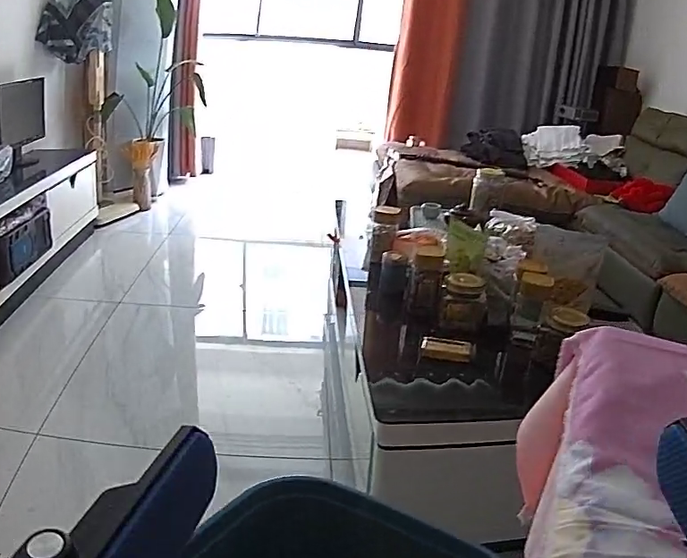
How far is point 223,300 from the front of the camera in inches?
84.70

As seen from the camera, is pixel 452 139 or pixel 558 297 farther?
pixel 452 139

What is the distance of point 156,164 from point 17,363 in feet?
6.45

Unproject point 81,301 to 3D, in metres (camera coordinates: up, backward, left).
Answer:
(-0.090, -2.011, 1.047)

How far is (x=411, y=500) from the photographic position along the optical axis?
898 mm

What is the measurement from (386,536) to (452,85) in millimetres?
3668

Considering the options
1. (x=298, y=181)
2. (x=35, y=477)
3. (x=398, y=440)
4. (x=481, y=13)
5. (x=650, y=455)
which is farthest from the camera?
(x=298, y=181)

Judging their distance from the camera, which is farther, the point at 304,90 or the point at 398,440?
the point at 304,90

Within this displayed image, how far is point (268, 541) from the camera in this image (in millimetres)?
341

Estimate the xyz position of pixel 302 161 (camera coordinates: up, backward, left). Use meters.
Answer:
(0.923, -4.286, 0.334)

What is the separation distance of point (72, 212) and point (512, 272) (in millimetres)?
2145

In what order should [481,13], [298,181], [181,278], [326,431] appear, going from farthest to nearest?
1. [298,181]
2. [481,13]
3. [181,278]
4. [326,431]

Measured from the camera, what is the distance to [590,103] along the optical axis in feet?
11.62

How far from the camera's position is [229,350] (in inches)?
71.59

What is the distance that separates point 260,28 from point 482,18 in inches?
65.72

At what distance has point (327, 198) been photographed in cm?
360.8

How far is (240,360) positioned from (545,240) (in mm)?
1049

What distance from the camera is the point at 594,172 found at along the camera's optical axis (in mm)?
2753

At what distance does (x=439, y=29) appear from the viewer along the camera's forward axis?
11.279 feet

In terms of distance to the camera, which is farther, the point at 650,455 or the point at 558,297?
the point at 558,297

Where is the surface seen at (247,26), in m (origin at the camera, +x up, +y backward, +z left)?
(1.918, -3.884, 0.797)

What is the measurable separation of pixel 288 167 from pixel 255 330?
2492 millimetres

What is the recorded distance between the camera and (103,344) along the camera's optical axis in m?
1.75
